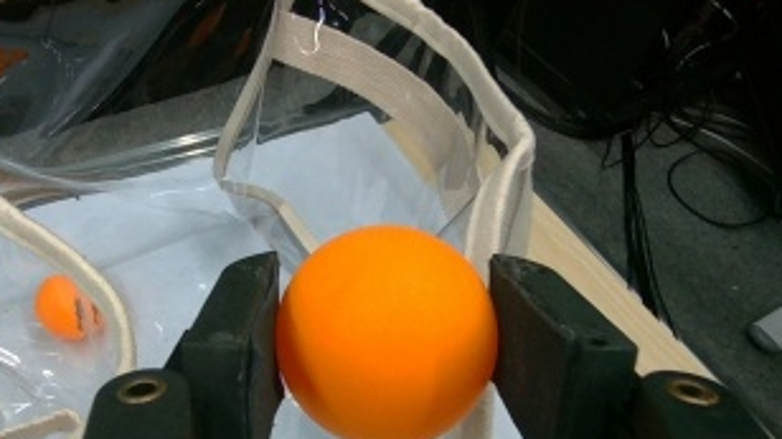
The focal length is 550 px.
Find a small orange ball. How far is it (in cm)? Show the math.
Pixel: (69, 315)
Opposite edges: (41, 284), (85, 333)
Apparent span = sqrt((85 - 41)**2 + (333 - 284)**2) = 66 px
True span ~ 3.7 cm
Depth = focal length * true span / apparent span = 550 * 3.7 / 66 = 30.8 cm
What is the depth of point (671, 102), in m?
1.568
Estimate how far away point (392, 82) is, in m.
0.278
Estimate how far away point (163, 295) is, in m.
0.351
